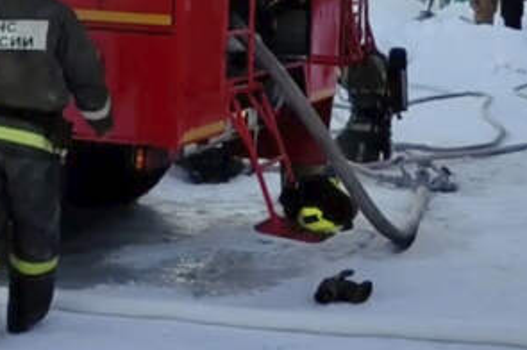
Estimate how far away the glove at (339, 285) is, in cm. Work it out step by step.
Opposite edges: (314, 290), (373, 289)
True size: about 25.3 cm
Size in pixels = sqrt((373 - 314)^2 + (290 - 289)^2) = 59 px
Focal length: about 1280 px
Distance from the camera = focal length * true size / size in pixels = 1280 * 25.3 / 59 = 548.9 cm
